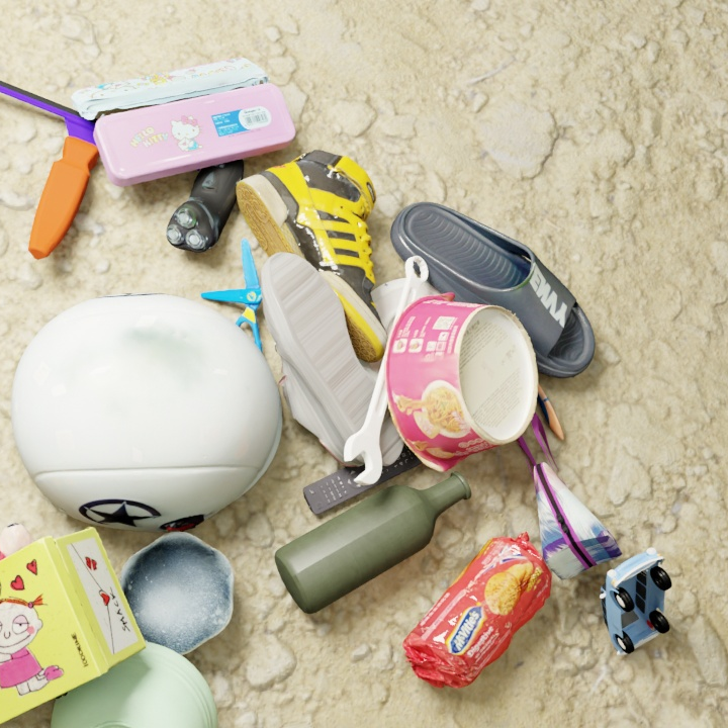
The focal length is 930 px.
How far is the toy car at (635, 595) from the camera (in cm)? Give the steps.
Edge pixels: (633, 556), (633, 651)
Actual size across the view ≈ 9.5 cm
Apparent size = 651 − 556 = 95 px
Distance = focal length × actual size ÷ apparent size = 930 × 9.5 ÷ 95 = 93.0 cm
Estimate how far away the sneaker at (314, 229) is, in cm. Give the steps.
Edge pixels: (262, 171), (378, 360)
Actual size across the view ≈ 23.7 cm
Apparent size = √((378 − 262)² + (360 − 171)²) = 222 px
Distance = focal length × actual size ÷ apparent size = 930 × 23.7 ÷ 222 = 99.3 cm
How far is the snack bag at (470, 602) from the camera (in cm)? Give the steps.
Edge pixels: (533, 544), (419, 677)
Actual size across the view ≈ 17.4 cm
Apparent size = √((533 − 419)² + (677 − 544)²) = 175 px
Distance = focal length × actual size ÷ apparent size = 930 × 17.4 ÷ 175 = 92.5 cm
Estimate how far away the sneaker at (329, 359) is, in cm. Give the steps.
Edge pixels: (278, 252), (359, 463)
Actual size across the view ≈ 22.6 cm
Apparent size = √((359 − 278)² + (463 − 252)²) = 226 px
Distance = focal length × actual size ÷ apparent size = 930 × 22.6 ÷ 226 = 93.0 cm
